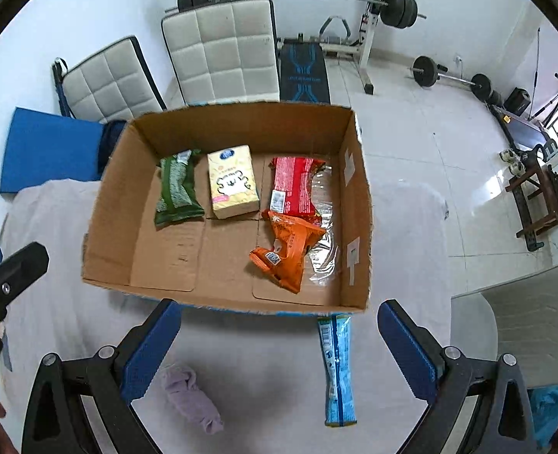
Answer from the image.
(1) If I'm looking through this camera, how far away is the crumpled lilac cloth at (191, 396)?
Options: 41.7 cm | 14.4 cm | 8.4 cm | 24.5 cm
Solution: 24.5 cm
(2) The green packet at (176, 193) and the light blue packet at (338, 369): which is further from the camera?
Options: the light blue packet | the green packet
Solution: the green packet
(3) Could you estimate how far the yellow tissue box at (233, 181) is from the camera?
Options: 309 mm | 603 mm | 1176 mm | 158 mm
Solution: 309 mm
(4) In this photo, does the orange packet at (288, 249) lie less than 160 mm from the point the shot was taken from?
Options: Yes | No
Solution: No
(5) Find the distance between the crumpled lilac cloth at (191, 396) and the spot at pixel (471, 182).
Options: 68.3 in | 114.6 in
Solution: 68.3 in
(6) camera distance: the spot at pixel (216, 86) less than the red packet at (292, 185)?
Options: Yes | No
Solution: No
